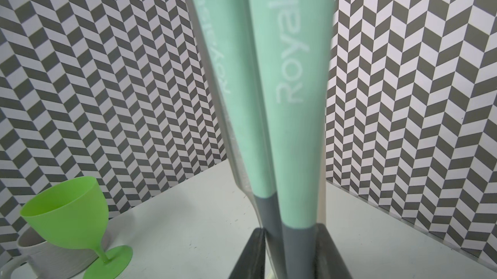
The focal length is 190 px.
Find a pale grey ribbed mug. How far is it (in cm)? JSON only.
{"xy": [55, 263], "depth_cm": 34.2}
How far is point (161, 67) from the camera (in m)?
0.52
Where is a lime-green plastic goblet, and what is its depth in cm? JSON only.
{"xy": [67, 212], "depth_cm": 29.5}
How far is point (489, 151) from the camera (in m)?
0.28
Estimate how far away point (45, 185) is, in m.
0.43
